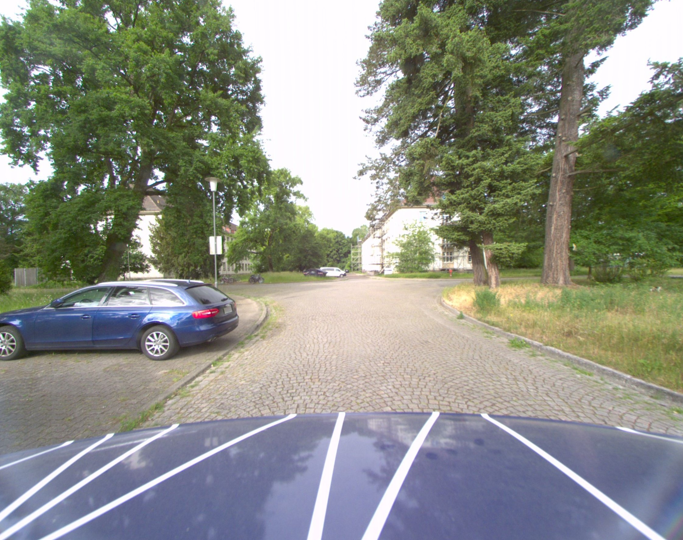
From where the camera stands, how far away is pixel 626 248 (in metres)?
10.3

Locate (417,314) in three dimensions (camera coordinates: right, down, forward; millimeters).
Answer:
(2706, 1605, 9900)

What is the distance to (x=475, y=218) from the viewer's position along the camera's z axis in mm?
12287

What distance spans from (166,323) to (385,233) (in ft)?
178

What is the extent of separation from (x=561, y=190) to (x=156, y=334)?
15185mm

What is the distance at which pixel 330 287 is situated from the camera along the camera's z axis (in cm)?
2443

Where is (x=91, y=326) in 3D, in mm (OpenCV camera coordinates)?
(-4444, 1009, 4946)

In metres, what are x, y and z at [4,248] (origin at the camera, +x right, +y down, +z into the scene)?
(-70.96, -4.47, 58.86)

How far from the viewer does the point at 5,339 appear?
5.02 metres

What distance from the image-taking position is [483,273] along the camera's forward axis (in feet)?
48.4

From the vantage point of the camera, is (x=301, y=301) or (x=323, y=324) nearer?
(x=323, y=324)

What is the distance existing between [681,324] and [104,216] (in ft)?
78.4

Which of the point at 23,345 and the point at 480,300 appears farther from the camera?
the point at 480,300

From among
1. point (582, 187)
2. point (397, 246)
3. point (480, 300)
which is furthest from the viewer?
point (397, 246)

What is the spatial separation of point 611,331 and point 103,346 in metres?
9.71

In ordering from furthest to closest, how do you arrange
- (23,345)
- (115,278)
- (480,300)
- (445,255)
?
(445,255)
(115,278)
(480,300)
(23,345)

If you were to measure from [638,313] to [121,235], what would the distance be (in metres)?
22.7

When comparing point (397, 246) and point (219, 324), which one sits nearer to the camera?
point (219, 324)

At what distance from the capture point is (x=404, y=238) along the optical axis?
41751 millimetres

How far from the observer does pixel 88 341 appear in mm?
4922

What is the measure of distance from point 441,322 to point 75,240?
2122cm

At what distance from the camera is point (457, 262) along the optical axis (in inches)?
1878

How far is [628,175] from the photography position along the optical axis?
374 inches
